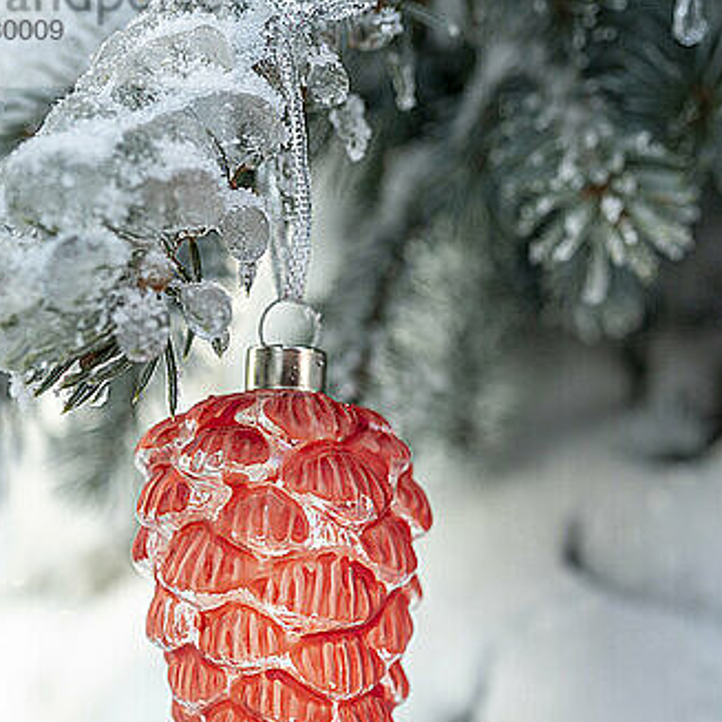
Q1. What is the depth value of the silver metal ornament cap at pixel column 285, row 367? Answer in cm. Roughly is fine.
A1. Roughly 28 cm.

